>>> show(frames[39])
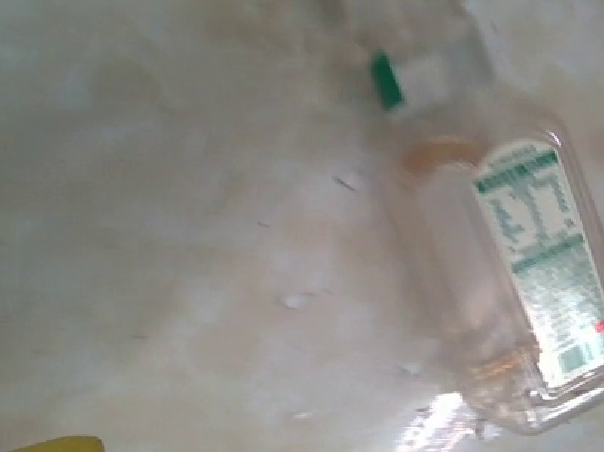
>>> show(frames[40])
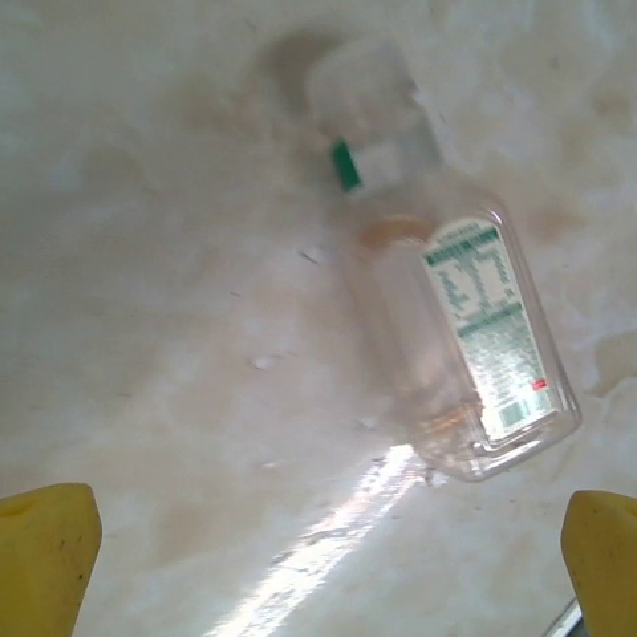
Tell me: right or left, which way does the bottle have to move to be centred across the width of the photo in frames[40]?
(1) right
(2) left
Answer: (2) left
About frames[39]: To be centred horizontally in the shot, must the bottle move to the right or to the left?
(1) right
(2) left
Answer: (2) left
